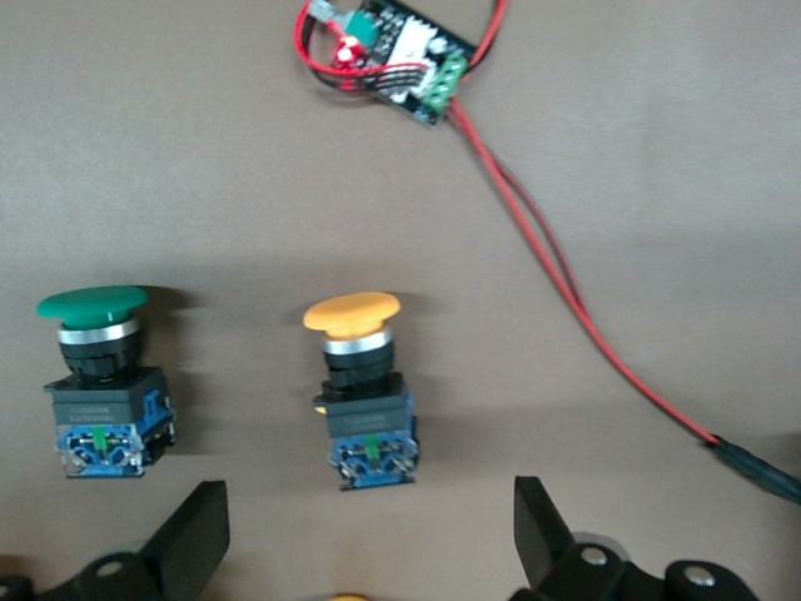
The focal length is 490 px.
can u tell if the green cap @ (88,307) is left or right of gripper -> Left.
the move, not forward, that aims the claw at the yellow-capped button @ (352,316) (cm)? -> Left 1.0 centimeters and up 5.6 centimeters.
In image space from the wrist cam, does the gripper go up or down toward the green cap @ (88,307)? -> Up.
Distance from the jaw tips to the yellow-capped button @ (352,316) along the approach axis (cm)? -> 2.9 centimeters.
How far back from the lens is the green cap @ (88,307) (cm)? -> 18.9 centimeters.
